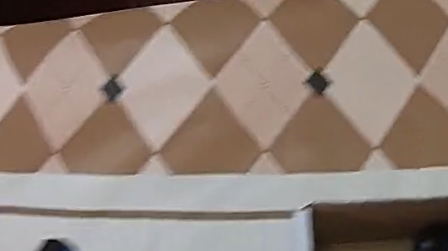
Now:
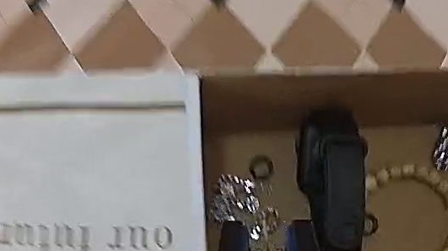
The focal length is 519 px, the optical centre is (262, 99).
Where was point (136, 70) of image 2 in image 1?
[228, 172]
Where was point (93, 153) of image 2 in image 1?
out of view
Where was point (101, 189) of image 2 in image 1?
out of view
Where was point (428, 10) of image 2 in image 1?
out of view
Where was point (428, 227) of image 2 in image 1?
out of view
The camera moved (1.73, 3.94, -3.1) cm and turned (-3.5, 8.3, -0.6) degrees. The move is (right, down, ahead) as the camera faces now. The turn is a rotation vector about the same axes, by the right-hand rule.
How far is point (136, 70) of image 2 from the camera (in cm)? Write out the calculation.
In image 1: (228, 172)
Lens distortion: small
With the camera's turn undone = (228, 172) rotated by (3.5, -8.3, 0.6) degrees = (151, 140)
Shift in y = 140 − 70 = 70 px
Pixels from centre = 140 − 99 = 41 px
Depth = (focal length × move down − pixels from centre × move ahead) / shift = (519 × 3.94 − 41 × (-3.1)) / 70 = (2044.86 − (-127.1)) / 70 = 2171.96 / 70 = 31.0 cm
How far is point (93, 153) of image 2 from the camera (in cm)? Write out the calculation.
In image 1: out of view, so can't triangulate
Depth ≈ 28.2 cm
